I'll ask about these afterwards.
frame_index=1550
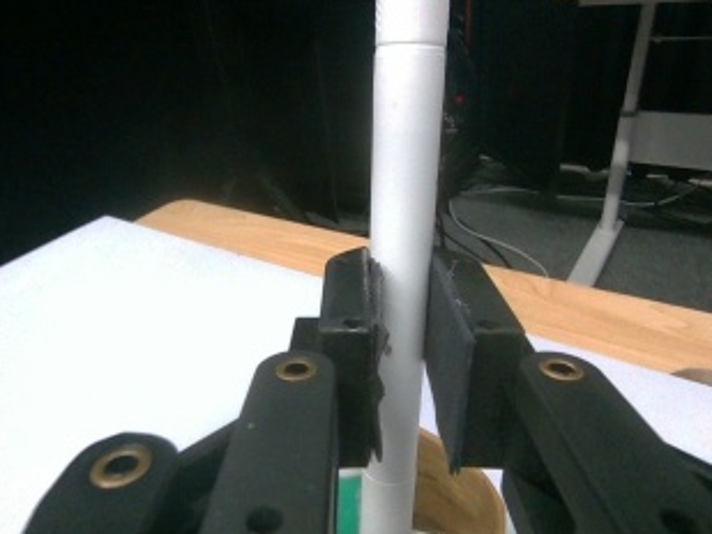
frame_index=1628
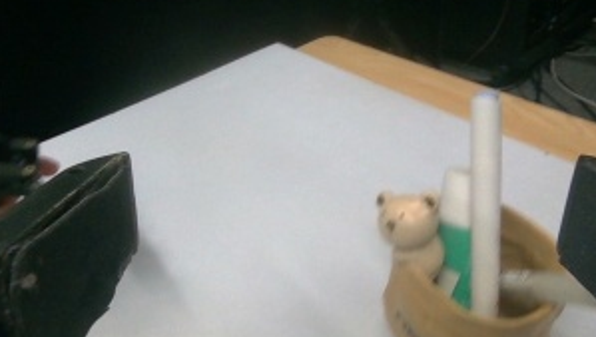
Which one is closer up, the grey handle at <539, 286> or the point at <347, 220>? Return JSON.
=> {"estimate": "grey handle at <539, 286>"}
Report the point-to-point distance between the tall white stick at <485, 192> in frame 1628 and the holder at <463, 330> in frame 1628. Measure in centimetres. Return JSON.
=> {"estimate_cm": 6}
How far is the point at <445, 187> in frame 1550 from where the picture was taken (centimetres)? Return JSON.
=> {"estimate_cm": 181}
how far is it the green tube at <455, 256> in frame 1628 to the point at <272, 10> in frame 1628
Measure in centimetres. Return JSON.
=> {"estimate_cm": 105}
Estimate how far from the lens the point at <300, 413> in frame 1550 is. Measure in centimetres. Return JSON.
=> {"estimate_cm": 6}
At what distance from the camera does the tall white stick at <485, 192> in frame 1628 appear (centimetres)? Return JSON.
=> {"estimate_cm": 18}
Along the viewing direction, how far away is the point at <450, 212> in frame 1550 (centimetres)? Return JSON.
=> {"estimate_cm": 182}
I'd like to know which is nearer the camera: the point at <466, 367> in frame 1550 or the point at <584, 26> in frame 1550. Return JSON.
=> {"estimate": "point at <466, 367> in frame 1550"}
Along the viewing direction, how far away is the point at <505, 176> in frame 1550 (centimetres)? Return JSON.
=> {"estimate_cm": 204}
